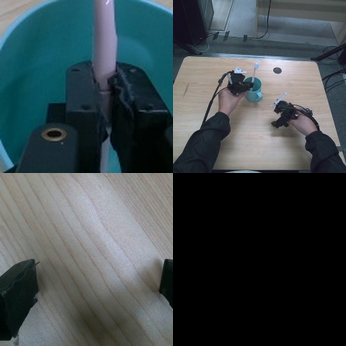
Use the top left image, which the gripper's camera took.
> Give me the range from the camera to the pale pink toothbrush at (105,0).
9.6 cm
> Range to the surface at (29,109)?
14.2 cm
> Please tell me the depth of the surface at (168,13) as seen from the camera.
12.1 cm
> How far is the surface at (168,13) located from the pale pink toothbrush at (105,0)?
3.7 cm
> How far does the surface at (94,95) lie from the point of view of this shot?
8.5 cm
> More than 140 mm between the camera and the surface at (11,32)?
no
